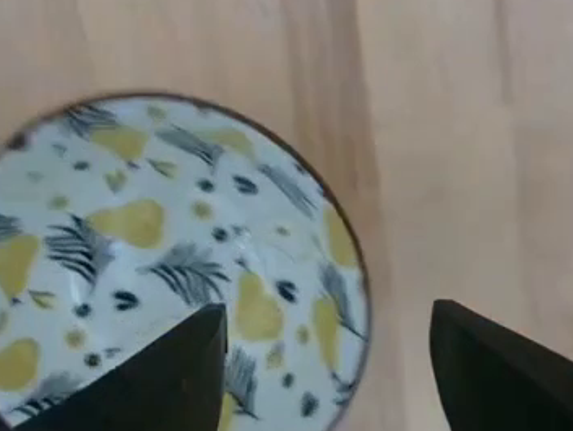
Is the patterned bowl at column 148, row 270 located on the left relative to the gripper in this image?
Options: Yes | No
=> Yes
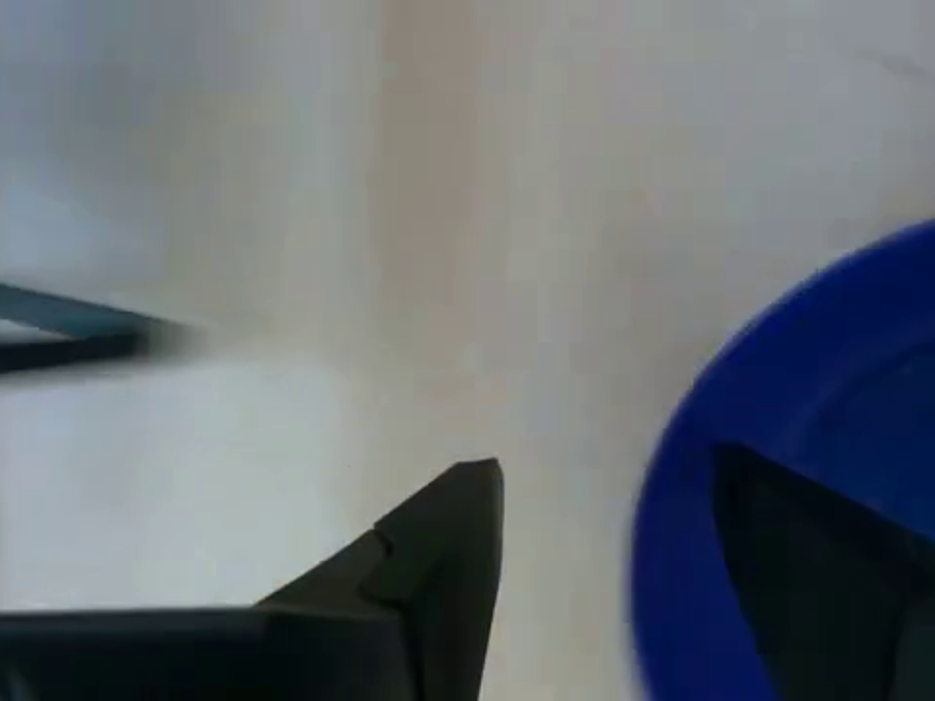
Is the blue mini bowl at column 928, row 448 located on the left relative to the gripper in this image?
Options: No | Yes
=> No
